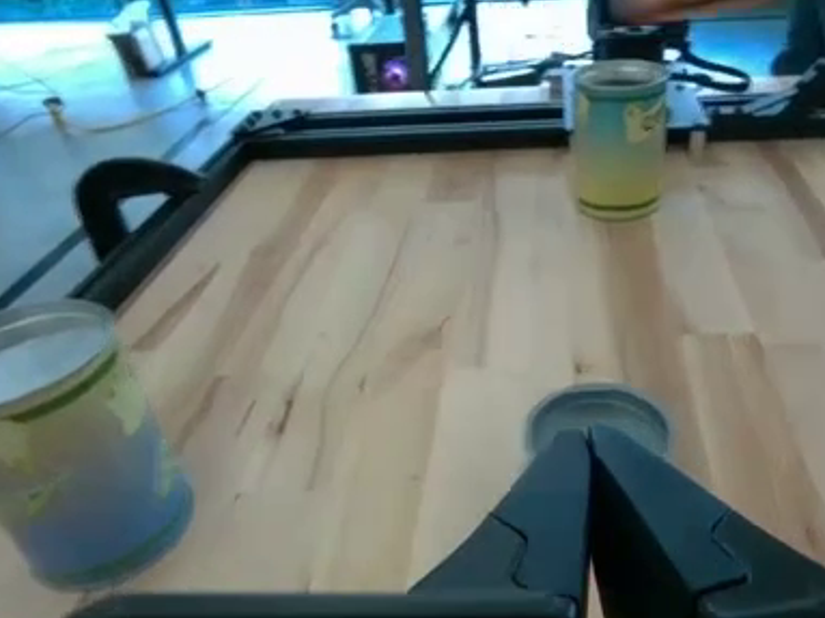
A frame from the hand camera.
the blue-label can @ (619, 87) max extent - 4.4 inches
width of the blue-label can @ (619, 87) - 2.6 inches
